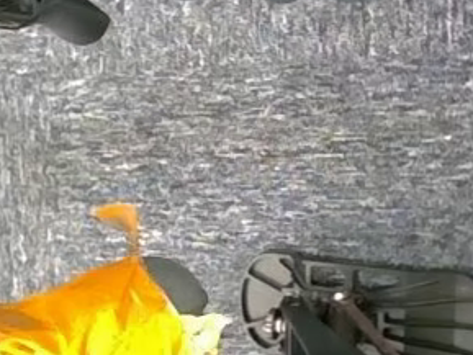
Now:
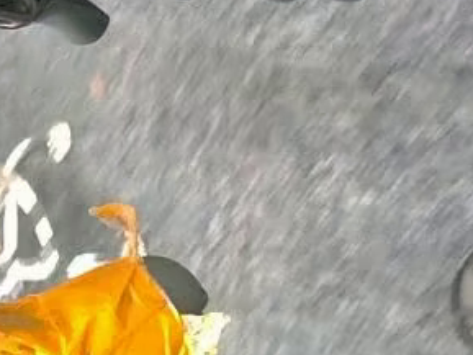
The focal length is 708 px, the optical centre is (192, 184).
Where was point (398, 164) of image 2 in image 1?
[178, 199]
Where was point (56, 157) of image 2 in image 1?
out of view
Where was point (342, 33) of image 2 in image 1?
[112, 89]
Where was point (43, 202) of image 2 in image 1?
out of view
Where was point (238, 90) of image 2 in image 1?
[23, 152]
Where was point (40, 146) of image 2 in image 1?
out of view
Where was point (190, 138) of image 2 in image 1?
out of view
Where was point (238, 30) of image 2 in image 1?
[15, 96]
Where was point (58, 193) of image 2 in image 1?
out of view
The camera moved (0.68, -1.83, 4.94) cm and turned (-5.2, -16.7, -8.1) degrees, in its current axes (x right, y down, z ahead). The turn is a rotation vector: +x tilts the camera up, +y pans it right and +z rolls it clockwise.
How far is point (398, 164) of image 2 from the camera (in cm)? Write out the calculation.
Same point in image 1: (178, 199)
Lens distortion: small
Without the rotation = (178, 199) rotated by (5.2, 16.7, 8.1) degrees = (391, 147)
Disparity in y = 147 - 164 = -17 px
Pixels from centre = 147 - 184 = -37 px
Depth = (focal length * move down - pixels from centre * move ahead) / disparity = (708 * (-1.83) - (-37) * 4.94) / (-17) = (-1295.64 - (-182.78)) / (-17) = -1112.86 / (-17) = 65.5 cm
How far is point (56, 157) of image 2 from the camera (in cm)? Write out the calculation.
Same point in image 1: out of view, so can't triangulate
Estimated depth ≈ 103.8 cm
